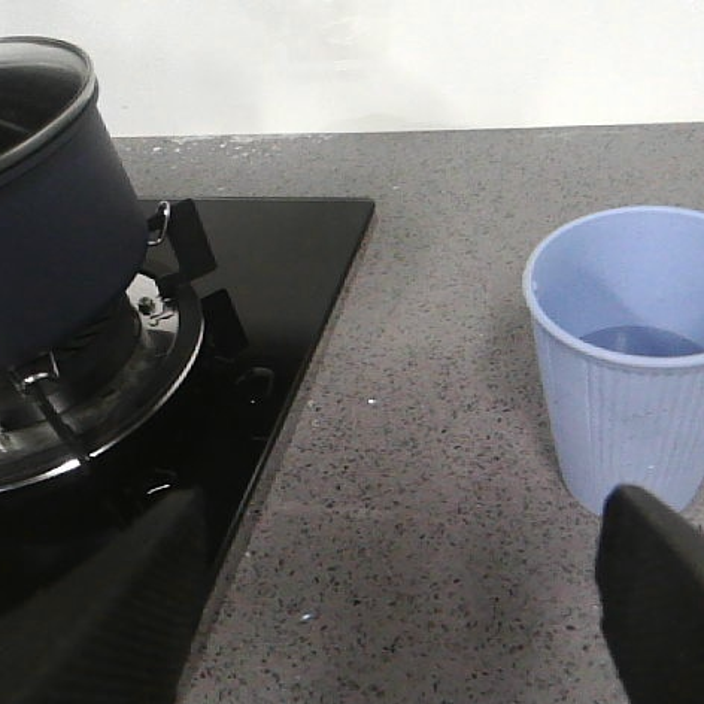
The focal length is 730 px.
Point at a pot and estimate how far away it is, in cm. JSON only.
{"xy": [36, 217], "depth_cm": 29.3}
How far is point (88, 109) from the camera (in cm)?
30.8
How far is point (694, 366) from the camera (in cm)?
21.6
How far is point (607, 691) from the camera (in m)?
0.253
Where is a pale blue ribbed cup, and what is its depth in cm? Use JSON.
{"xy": [655, 302], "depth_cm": 29.1}
